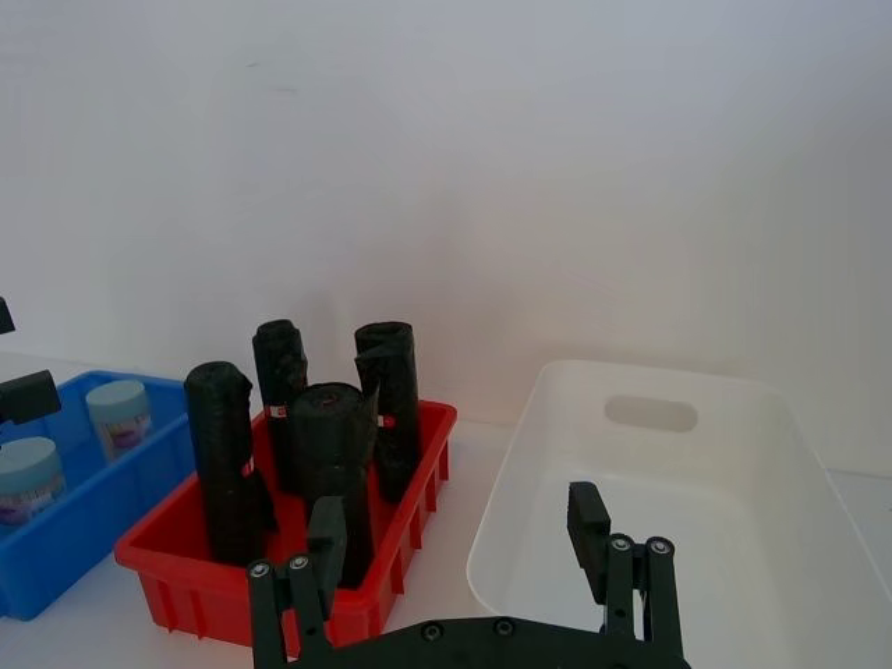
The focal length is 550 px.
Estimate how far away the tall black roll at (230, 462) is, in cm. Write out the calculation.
Actual span ≈ 3.8 cm
Opposite edges: (196, 469), (252, 459)
Span in pixels = √((252 - 196)² + (469 - 459)²) = 57 px
Depth = focal length × actual span / span in pixels = 550 × 3.8 / 57 = 36.7 cm
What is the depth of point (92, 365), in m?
0.757
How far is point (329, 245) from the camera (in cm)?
59.9
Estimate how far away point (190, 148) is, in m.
0.600
